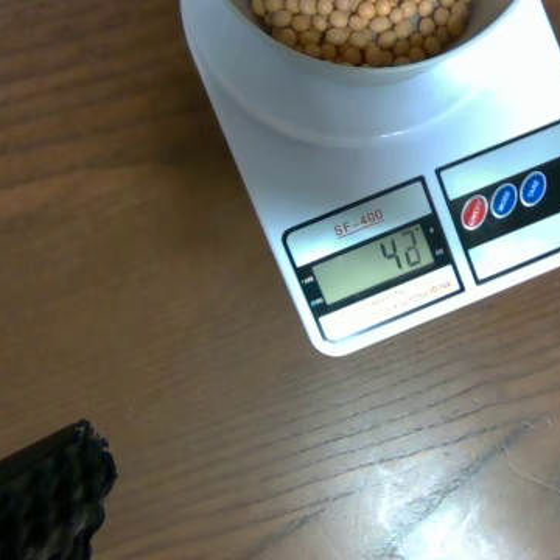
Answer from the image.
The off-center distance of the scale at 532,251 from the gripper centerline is 8.3 centimeters right.
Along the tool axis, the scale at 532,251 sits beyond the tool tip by 14.2 centimeters.
